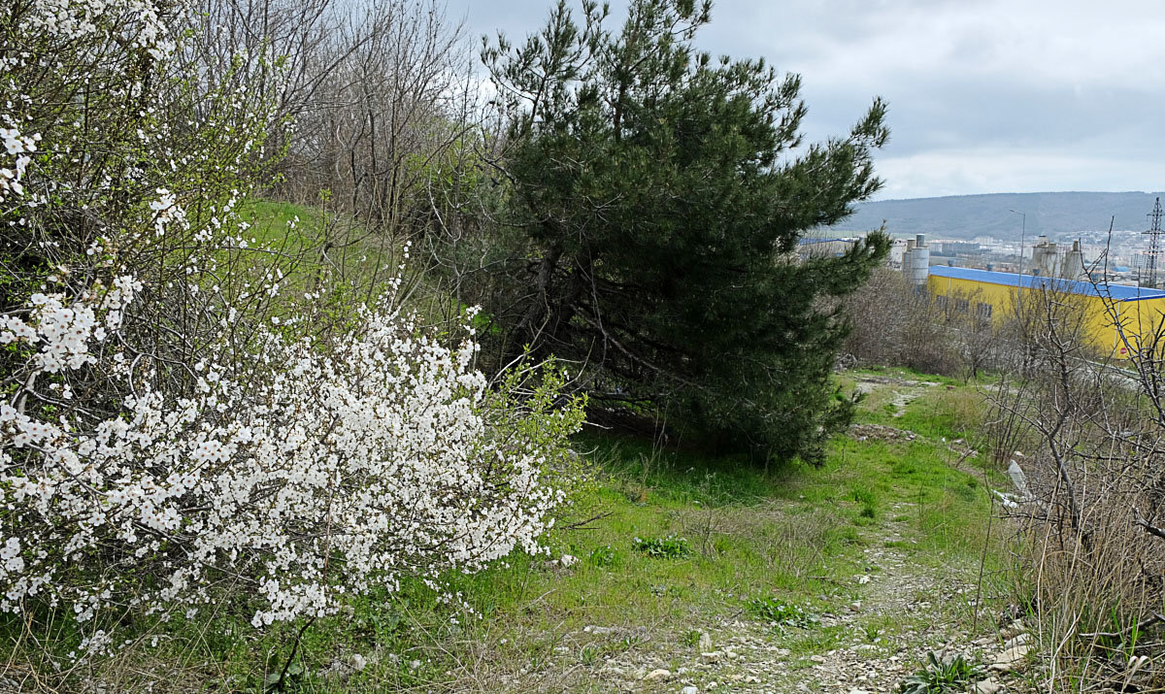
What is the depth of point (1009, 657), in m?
3.512
